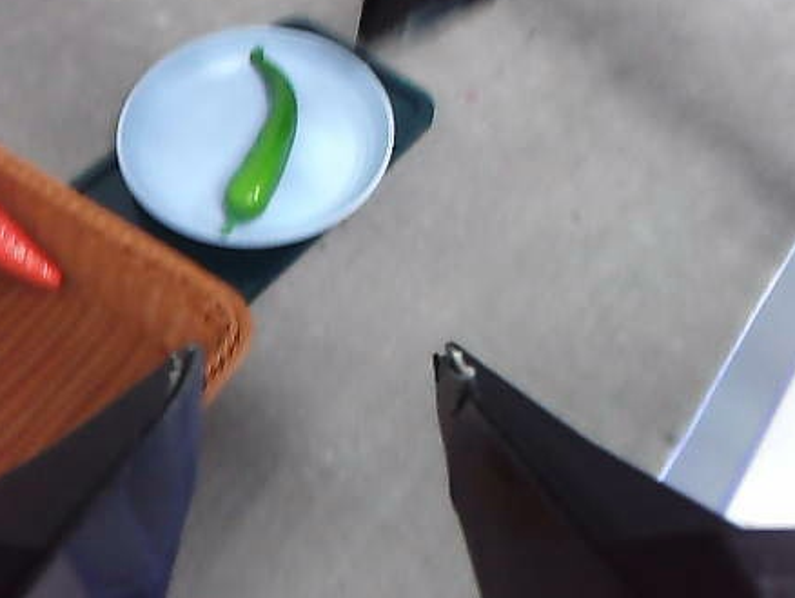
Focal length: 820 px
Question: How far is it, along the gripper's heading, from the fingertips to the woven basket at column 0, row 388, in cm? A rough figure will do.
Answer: Close to 32 cm.

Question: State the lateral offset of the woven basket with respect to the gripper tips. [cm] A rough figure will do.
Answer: 20 cm left or so.

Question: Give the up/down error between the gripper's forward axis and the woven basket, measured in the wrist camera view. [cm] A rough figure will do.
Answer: A correction of 21 cm down.

